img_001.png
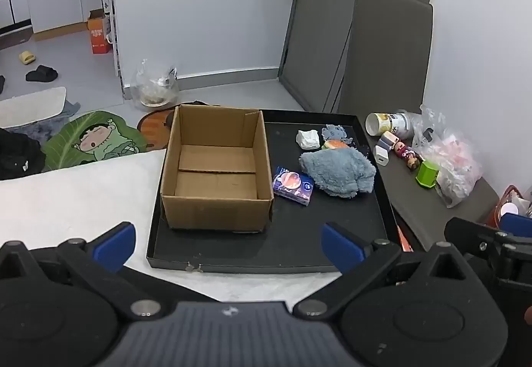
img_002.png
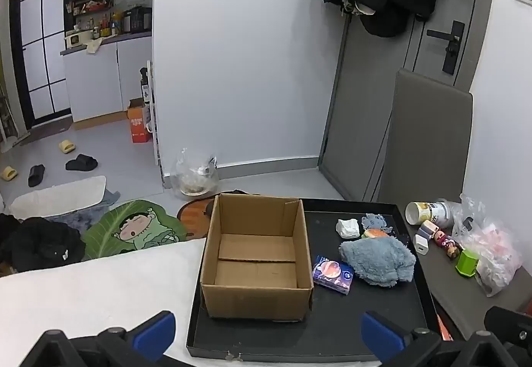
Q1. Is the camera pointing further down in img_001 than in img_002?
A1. Yes.

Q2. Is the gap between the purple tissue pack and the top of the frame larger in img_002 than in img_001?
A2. Yes.

